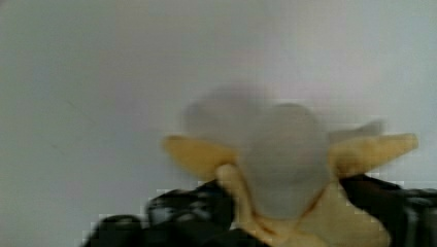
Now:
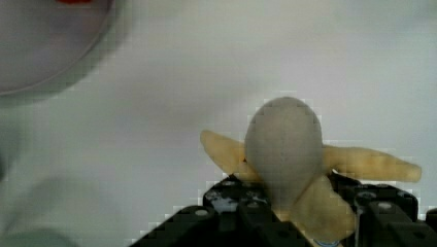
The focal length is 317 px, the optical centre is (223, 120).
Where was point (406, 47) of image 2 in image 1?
out of view
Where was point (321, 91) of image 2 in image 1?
[402, 77]
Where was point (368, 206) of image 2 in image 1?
on the gripper
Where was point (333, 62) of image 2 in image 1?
[423, 23]
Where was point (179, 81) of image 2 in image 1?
[135, 59]
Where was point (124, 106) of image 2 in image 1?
[32, 104]
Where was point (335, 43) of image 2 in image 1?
out of view
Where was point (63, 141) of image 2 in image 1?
out of view
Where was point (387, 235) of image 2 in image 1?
on the gripper
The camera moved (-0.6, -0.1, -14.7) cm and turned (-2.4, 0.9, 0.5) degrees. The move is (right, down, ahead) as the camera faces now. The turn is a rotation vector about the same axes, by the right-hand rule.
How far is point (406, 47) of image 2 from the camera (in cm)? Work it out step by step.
Match in image 1: out of view, so can't triangulate
Depth by eye: about 30.9 cm
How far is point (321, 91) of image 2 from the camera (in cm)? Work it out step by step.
Match in image 1: (402, 77)
Lens distortion: small
Corrected for the turn = (402, 77) rotated by (2.4, -0.9, -0.5) degrees = (396, 62)
Parallax in x = 396 - 321 = 75 px
Pixels from centre = 396 - 223 = 173 px
Depth = (focal length * move right - pixels from centre * move ahead) / parallax = (317 * (-0.6) - 173 * (-14.7)) / 75 = (-190.2 - (-2543.1)) / 75 = 2352.9 / 75 = 31.4 cm
